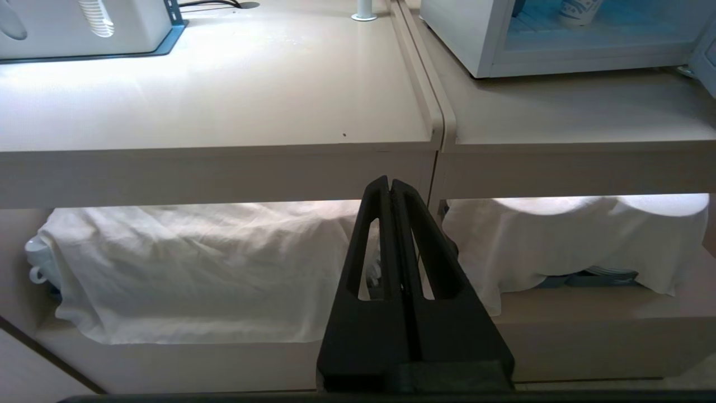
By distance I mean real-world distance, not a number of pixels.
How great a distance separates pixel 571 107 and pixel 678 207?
412 mm

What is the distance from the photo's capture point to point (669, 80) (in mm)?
573

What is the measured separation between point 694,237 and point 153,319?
116.1cm

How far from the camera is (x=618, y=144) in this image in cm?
45.8

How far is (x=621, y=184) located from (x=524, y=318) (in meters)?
0.421

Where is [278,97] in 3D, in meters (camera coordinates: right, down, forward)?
(-0.116, -0.162, 0.534)

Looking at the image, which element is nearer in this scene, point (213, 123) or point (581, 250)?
point (213, 123)

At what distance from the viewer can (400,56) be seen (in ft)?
2.114

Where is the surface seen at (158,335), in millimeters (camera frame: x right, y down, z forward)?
(-436, 280, 795)

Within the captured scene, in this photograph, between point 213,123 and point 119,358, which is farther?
point 119,358

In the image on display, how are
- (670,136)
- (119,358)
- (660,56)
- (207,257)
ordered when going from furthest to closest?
(119,358) > (207,257) > (660,56) > (670,136)

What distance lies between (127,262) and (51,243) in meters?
0.150

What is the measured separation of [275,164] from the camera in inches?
18.35

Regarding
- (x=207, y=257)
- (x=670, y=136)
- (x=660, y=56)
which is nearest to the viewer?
(x=670, y=136)

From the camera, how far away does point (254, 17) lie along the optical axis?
81.3cm

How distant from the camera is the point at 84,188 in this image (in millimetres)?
483

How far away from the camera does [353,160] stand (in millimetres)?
468

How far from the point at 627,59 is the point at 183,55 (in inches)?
29.15

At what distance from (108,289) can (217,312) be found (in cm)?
24.1

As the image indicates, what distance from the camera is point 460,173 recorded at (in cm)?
48.9

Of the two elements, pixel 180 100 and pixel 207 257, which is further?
pixel 207 257

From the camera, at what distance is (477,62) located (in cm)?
53.4

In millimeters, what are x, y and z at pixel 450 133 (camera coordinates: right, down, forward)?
(112, -90, 442)
